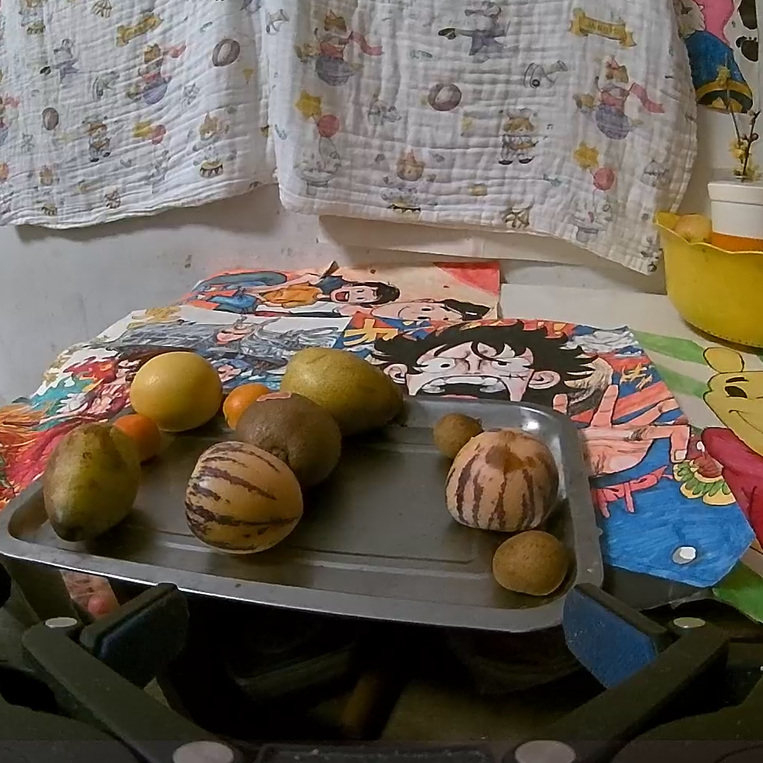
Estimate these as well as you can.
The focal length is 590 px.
**Question:** Could you tell me the width of the brown round fruit at [531, 563] in m?
**Answer:** 0.030

**Question:** which is nearer, the patterned cloth at [475, 67] or the brown round fruit at [531, 563]
**Answer:** brown round fruit

